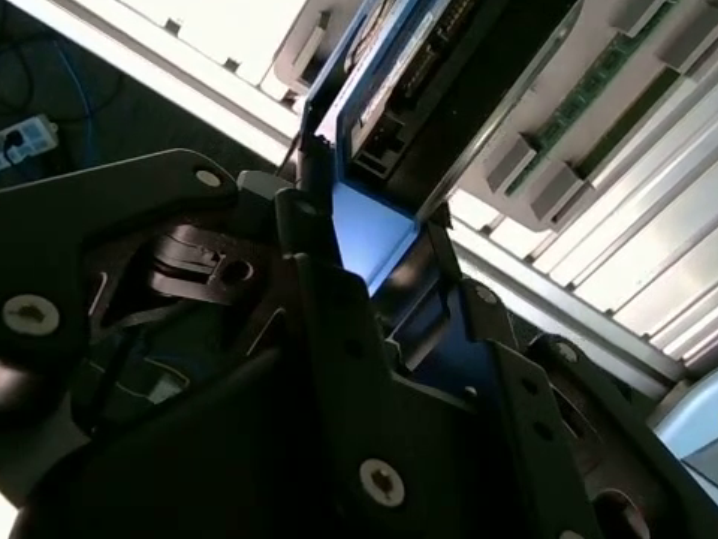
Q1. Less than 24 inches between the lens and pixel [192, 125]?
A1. Nope.

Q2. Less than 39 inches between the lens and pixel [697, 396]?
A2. Yep.

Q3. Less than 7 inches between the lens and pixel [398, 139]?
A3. Yep.

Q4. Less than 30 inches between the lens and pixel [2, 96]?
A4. Nope.

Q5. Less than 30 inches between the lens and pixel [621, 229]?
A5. Yep.

